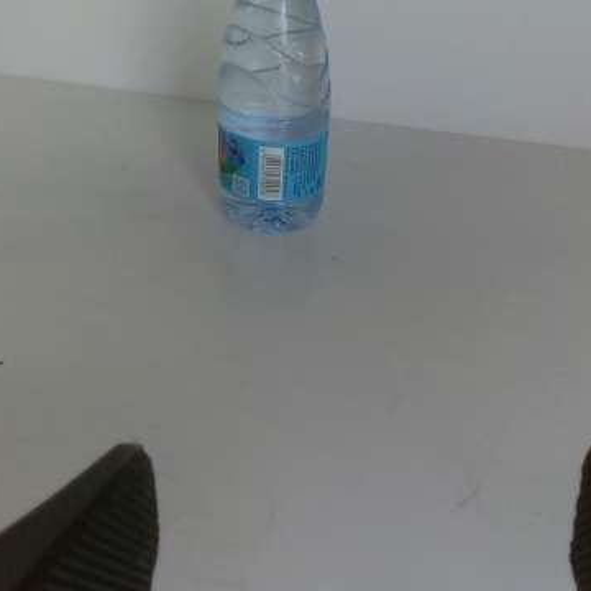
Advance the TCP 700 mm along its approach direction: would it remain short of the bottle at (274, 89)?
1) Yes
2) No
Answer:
2
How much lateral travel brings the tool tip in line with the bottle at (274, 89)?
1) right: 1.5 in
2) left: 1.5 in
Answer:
2
